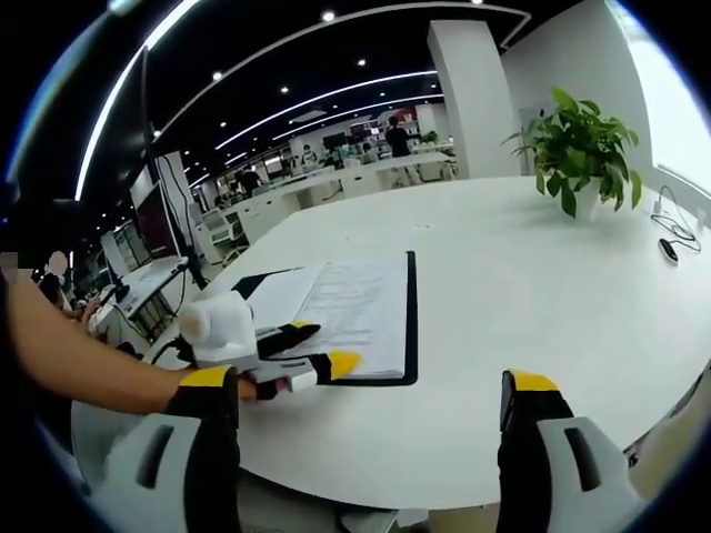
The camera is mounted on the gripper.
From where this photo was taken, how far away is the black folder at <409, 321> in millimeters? Roughly 320 mm.
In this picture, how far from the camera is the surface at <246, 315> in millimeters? Roughly 192 mm.
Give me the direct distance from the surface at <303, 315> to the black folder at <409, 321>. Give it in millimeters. Roughly 174 mm.
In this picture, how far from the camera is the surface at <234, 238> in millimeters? Roughly 2885 mm.
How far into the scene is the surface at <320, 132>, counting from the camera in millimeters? Roughly 5837 mm.
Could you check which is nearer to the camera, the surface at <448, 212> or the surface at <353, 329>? The surface at <353, 329>.
